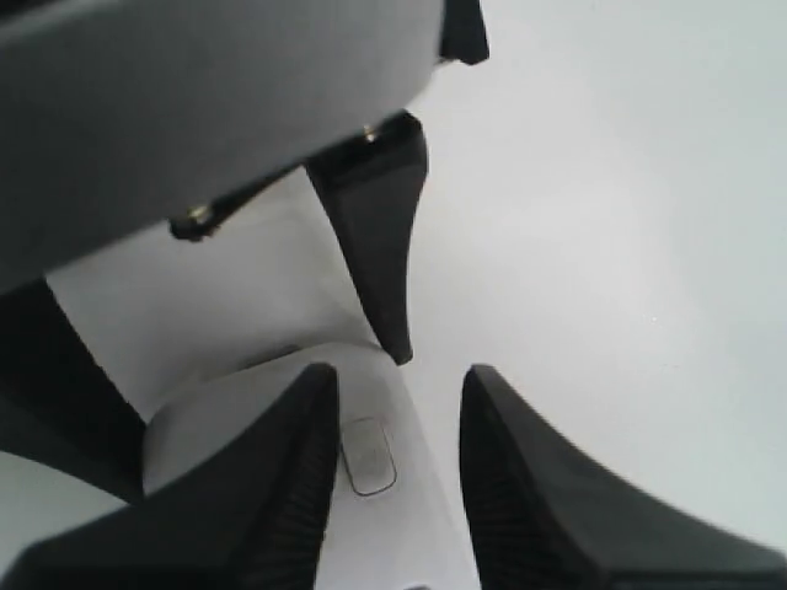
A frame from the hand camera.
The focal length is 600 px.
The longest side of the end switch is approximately two centimetres.
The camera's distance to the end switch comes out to sixteen centimetres.
